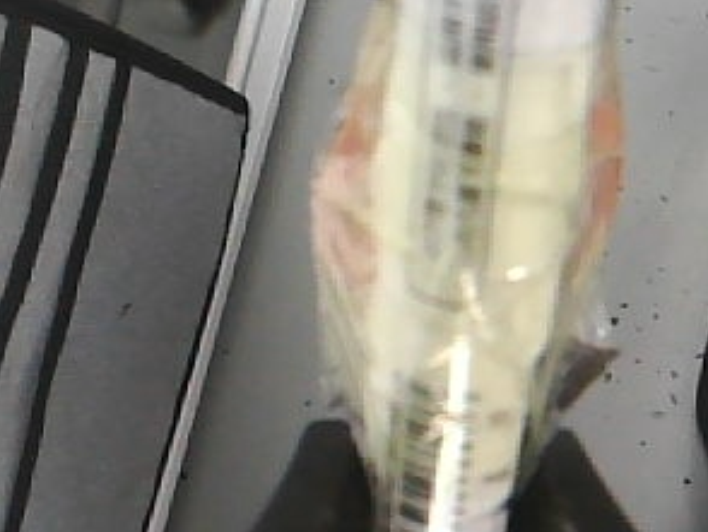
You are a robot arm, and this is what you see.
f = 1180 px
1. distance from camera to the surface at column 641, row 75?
102.5 centimeters
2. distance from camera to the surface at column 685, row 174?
101.6 centimeters
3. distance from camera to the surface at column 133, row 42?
47.6 centimeters
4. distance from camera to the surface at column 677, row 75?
101.9 centimeters
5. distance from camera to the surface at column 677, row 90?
101.8 centimeters
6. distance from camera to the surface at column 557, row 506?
9.7 centimeters
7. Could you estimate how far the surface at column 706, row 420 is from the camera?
97.4 centimeters
